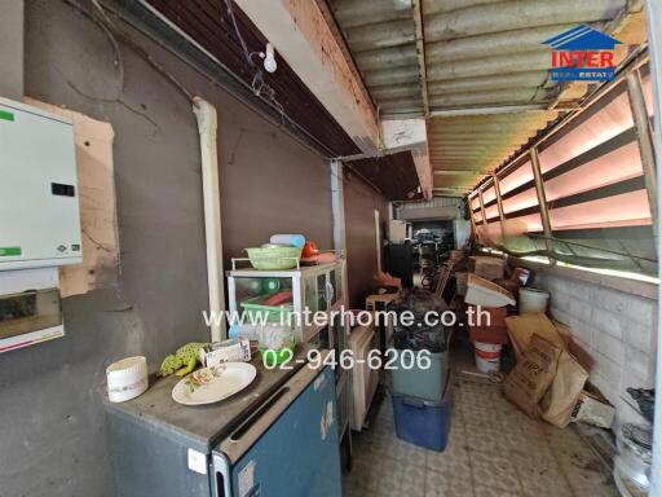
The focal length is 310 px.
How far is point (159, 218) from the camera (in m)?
1.191
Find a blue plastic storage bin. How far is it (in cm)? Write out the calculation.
Location: (424, 419)
Endpoints: (396, 422), (450, 416)
Size in pixels = sqrt((450 - 396)**2 + (422 - 416)**2) = 54 px
Actual size ~ 35.1 cm
Distance from the camera = focal length * actual size / size in pixels = 310 * 35.1 / 54 = 201.5 cm
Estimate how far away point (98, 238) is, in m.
1.032
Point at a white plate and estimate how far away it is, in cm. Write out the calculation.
Location: (215, 383)
Endpoints: (172, 397), (256, 370)
Size in pixels = sqrt((256 - 172)**2 + (397 - 370)**2) = 88 px
Actual size ~ 31.0 cm
Distance from the camera = focal length * actual size / size in pixels = 310 * 31.0 / 88 = 109.2 cm
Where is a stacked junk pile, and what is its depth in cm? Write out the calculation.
Location: (420, 370)
Endpoints: (415, 287), (427, 448)
Size in pixels = sqrt((427 - 415)**2 + (448 - 287)**2) = 161 px
Actual size ~ 104.9 cm
Distance from the camera = focal length * actual size / size in pixels = 310 * 104.9 / 161 = 202.0 cm
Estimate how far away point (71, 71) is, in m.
0.998
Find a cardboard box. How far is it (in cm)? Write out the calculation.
Location: (594, 408)
Endpoints: (579, 395), (610, 425)
Size in pixels = sqrt((610 - 579)**2 + (425 - 395)**2) = 43 px
Actual size ~ 28.9 cm
Distance from the camera = focal length * actual size / size in pixels = 310 * 28.9 / 43 = 208.3 cm
